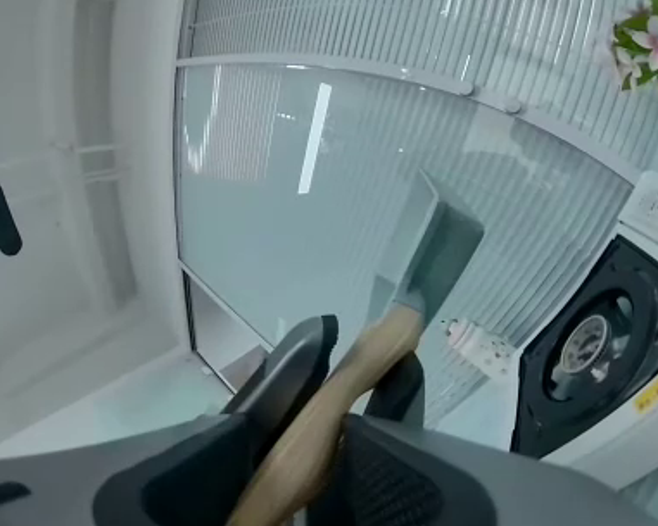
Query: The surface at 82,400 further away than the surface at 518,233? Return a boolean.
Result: True
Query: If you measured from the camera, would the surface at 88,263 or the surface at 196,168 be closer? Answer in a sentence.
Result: The surface at 196,168 is closest.
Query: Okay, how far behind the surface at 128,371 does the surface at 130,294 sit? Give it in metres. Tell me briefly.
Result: 0.60 m.
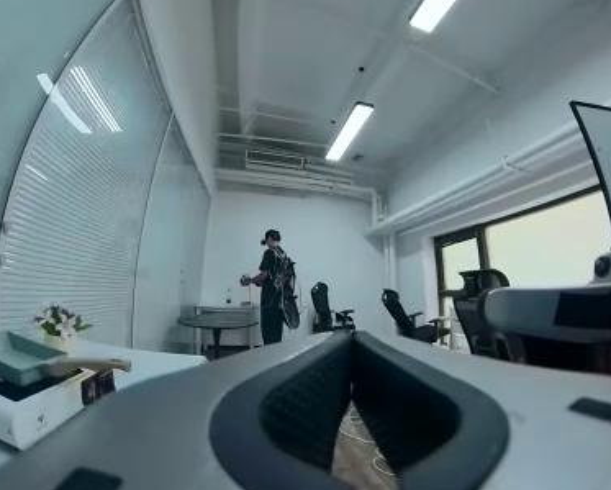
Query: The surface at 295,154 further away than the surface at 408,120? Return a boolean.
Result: True
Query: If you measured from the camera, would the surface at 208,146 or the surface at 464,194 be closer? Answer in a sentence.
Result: The surface at 464,194 is closest.
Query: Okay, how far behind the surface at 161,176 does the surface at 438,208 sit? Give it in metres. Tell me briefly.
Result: 1.01 m.
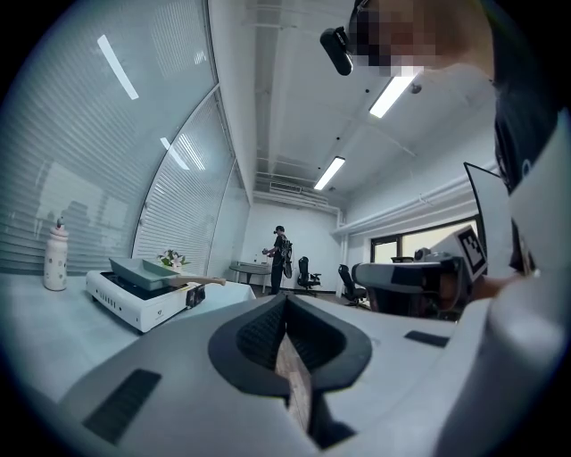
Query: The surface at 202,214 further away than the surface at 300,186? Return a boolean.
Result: False
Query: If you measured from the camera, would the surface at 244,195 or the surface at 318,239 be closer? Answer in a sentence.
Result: The surface at 244,195 is closest.
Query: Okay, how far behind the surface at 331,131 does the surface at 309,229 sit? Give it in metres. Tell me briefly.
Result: 2.05 m.
